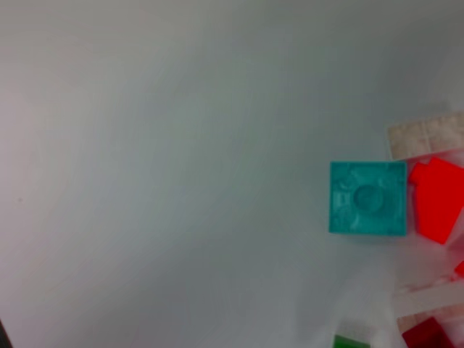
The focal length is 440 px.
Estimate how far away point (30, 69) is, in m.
0.256
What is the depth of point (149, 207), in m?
0.227
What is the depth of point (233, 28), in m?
0.227
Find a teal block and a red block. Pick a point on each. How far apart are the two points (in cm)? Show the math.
Teal block: at (367, 190), depth ≈ 19.2 cm
Red block: at (438, 179), depth ≈ 18.3 cm
Offset in the image plane ≈ 2.7 cm
Depth offset = 19.2 − 18.3 = 0.9 cm
Straight-line distance = √(offset in the image plane² + depth offset²) = √(2.7² + 0.9²) = 2.8 cm
